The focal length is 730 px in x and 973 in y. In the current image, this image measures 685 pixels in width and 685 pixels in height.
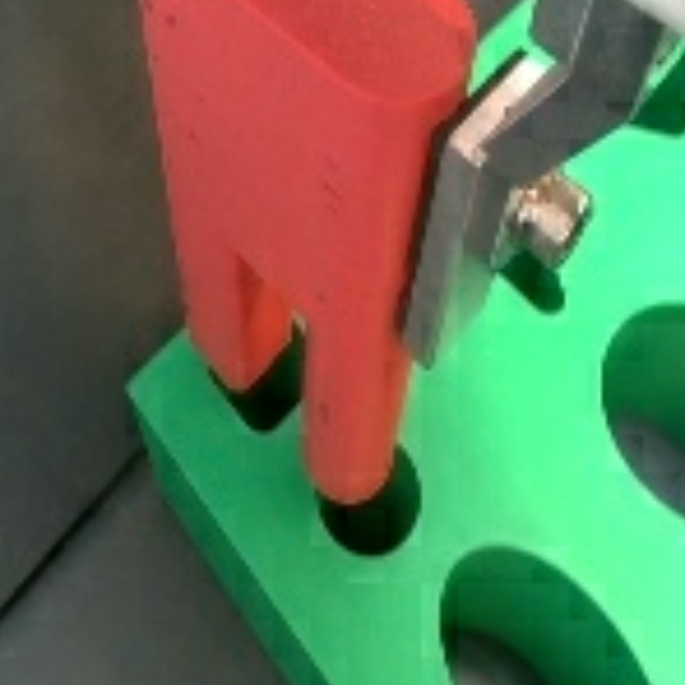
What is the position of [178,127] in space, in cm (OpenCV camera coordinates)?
(-3.5, -3.4, 15.0)

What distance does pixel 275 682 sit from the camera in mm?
214

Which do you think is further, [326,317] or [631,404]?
[631,404]

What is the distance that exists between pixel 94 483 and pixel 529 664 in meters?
0.139

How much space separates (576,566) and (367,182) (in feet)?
0.334

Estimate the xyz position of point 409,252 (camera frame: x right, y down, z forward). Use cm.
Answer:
(1.2, -1.2, 13.1)

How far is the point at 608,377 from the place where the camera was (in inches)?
8.96

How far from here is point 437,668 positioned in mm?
170

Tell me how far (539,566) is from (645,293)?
0.072 m

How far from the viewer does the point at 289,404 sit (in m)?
0.243

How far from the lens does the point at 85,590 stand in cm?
22.3

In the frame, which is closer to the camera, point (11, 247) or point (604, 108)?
point (604, 108)

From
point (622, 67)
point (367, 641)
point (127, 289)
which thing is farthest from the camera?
point (127, 289)

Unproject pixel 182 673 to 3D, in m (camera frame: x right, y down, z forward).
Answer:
(-0.048, 0.074, 0.214)

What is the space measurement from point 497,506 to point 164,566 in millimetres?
106

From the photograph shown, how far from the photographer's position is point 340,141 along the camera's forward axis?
0.117 meters

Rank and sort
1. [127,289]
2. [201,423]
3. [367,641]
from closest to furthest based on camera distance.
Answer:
[367,641], [201,423], [127,289]

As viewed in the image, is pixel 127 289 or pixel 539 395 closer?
pixel 539 395

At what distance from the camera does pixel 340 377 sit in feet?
0.507

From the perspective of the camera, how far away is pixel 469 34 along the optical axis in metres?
0.113

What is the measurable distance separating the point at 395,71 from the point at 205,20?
0.038 metres

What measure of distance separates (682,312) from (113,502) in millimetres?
180

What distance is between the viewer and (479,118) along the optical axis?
4.35 inches
